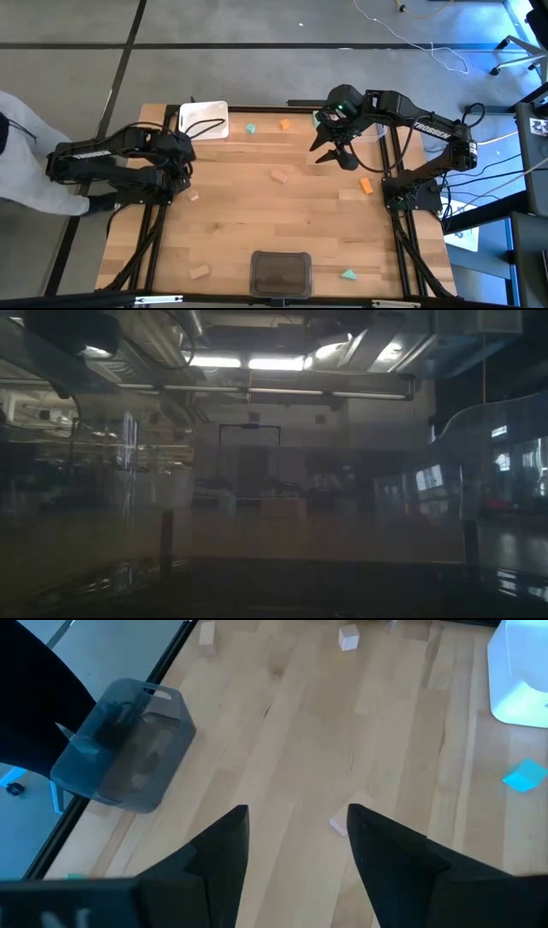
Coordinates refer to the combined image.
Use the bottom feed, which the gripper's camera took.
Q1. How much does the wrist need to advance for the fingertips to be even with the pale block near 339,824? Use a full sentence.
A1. Counting only the direction the gripper points, the pale block near 339,824 is ahead of the jaw tips by 0.255 m.

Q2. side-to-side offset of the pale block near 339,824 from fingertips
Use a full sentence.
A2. The lateral shift required before the jaws line up with the pale block near 339,824 is 0.086 m to the right.

